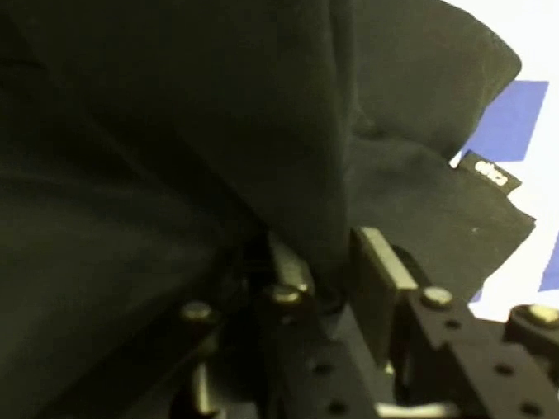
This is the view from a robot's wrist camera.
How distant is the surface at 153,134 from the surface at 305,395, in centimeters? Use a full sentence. The estimated distance from the surface at 153,134 to the surface at 305,395 is 9.5 centimeters.
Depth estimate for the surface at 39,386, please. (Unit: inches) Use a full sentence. In camera coordinates, the surface at 39,386 has a depth of 7.6 inches.
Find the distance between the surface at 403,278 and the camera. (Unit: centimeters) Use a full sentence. Relative to the camera, the surface at 403,278 sits at a depth of 14.4 centimeters.
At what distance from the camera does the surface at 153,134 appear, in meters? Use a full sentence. The surface at 153,134 has a depth from the camera of 0.164 meters.
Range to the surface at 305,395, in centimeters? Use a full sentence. Along the camera's viewing axis, the surface at 305,395 is 9.2 centimeters out.
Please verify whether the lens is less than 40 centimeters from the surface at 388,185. Yes.
